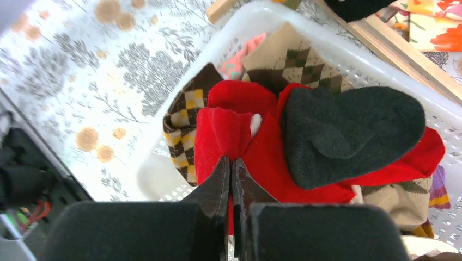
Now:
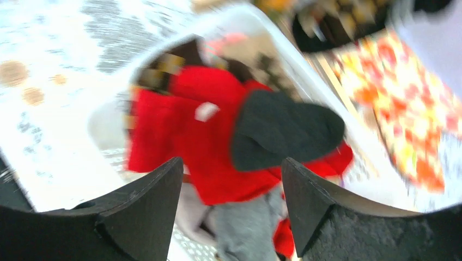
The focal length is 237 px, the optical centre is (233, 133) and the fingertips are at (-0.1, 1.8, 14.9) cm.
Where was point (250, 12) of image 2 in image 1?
[262, 8]
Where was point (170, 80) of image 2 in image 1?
[198, 113]
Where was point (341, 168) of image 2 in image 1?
[428, 166]
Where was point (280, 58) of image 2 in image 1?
[311, 46]
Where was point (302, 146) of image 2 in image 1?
[370, 147]
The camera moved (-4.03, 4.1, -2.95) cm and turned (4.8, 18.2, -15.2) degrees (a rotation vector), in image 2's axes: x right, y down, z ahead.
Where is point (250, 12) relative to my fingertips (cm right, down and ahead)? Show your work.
In image 1: (262, 8)
Lens distortion: small
Corrected for the turn = (262, 8) rotated by (-4.8, -18.2, 15.2) degrees = (215, 35)
Shift in x = 215 - 250 = -35 px
Pixels from centre = 215 - 233 = -18 px
Depth = (focal length * move right - pixels from centre * move ahead) / shift = (237 * (-4.03) - (-18) * (-2.95)) / (-35) = (-955.11 - 53.1) / (-35) = -1008.21 / (-35) = 28.8 cm
Right of the camera = (x - centre x) * depth / focal length = (250 - 233) * 28.8 / 237 = 2.1 cm
Down from the camera = (y - centre y) * depth / focal length = (12 - 133) * 28.8 / 237 = -14.7 cm
Offset = (right, down, depth) - fingertips = (2.1, -14.7, 28.8) - (-0.1, 1.8, 14.9) = (2.2, -16.5, 13.9) cm
Between the fingers? no
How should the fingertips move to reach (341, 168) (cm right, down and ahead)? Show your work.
In image 1: (428, 166)
Lens distortion: small
Corrected for the turn = (428, 166) rotated by (-4.8, -18.2, 15.2) degrees = (314, 213)
Shift in y = 213 - 168 = 45 px
Pixels from centre = 213 - 133 = 80 px
Depth = (focal length * move down - pixels from centre * move ahead) / shift = (237 * 4.1 - 80 * (-2.95)) / 45 = (971.7 - (-236)) / 45 = 1207.7 / 45 = 26.8 cm
Right of the camera = (x - centre x) * depth / focal length = (341 - 233) * 26.8 / 237 = 12.2 cm
Down from the camera = (y - centre y) * depth / focal length = (168 - 133) * 26.8 / 237 = 4.0 cm
Offset = (right, down, depth) - fingertips = (12.2, 4.0, 26.8) - (-0.1, 1.8, 14.9) = (12.3, 2.2, 11.9) cm
Between the fingers? no
